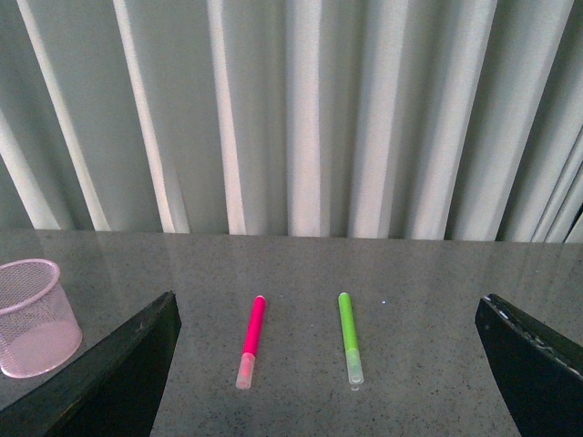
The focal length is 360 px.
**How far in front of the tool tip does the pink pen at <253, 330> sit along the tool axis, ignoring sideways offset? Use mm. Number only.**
239

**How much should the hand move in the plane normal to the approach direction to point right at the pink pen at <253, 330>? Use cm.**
left by 5.5, down by 26.2

